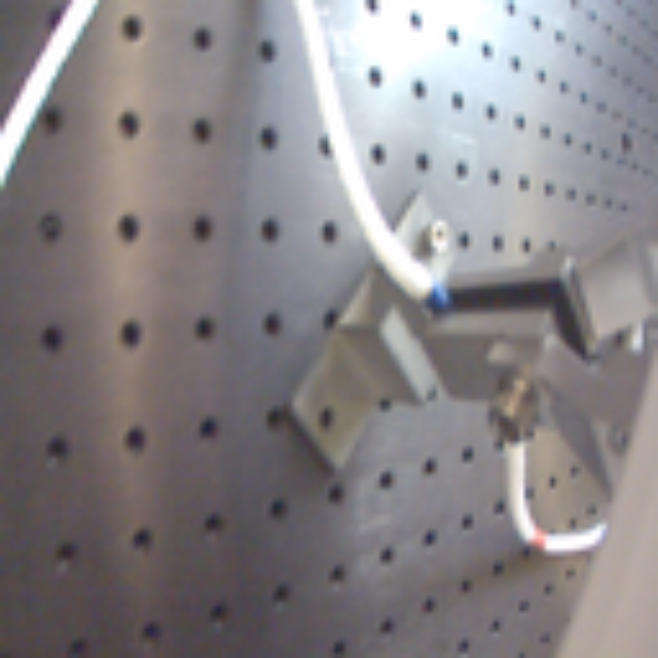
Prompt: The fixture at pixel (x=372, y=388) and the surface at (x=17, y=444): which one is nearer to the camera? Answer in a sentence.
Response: Weighing the fixture at pixel (x=372, y=388) against the surface at (x=17, y=444) for camera distance, the nearer is the surface at (x=17, y=444).

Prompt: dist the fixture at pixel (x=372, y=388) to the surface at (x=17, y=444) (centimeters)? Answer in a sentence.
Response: The Euclidean distance from the fixture at pixel (x=372, y=388) to the surface at (x=17, y=444) measures 13.1 cm.

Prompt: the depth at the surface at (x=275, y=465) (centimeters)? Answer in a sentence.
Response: By my estimate, the surface at (x=275, y=465) is 19.3 cm from the camera.

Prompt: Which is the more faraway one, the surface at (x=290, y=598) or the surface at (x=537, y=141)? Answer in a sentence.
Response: Checking the surface at (x=290, y=598) against the surface at (x=537, y=141), the farther from the camera turns out to be the surface at (x=537, y=141).

